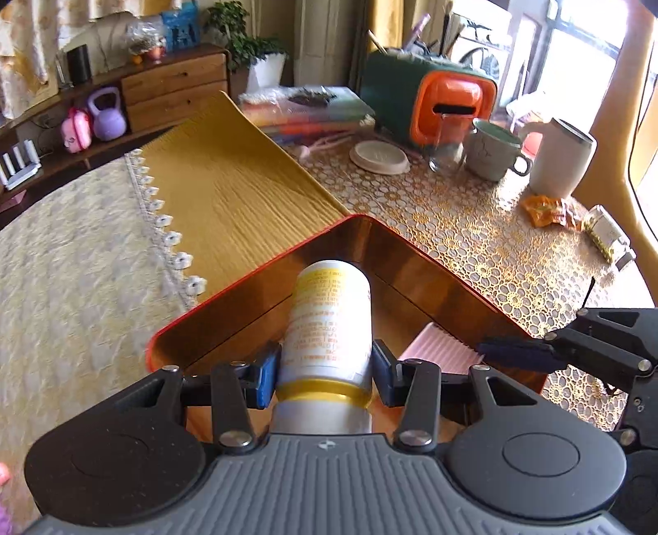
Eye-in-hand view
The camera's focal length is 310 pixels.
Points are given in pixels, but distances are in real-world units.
Prompt: How far is pixel (184, 173) located from pixel (477, 247)? Reply in plain English.
Response: My estimate is 37.2 cm.

Prompt: Is it pixel (309, 46) or pixel (364, 147) that's closer to the camera? Reply in plain English.
Response: Pixel (364, 147) is nearer.

Prompt: Estimate the camera's range to pixel (517, 240). Reply in plain English.
Response: It's 32.9 cm away.

Prompt: So how far away from us is pixel (578, 259) in this picture? Reply in plain English.
Response: I'd say 32.3 cm.

Prompt: How far does pixel (401, 190) lie from the point of view of this shot? Reply in plain English.
Response: The camera is 37.0 cm from pixel (401, 190).

Prompt: Pixel (477, 247) is how far from the camera? Reply in plain English.
Response: Approximately 31.5 cm.

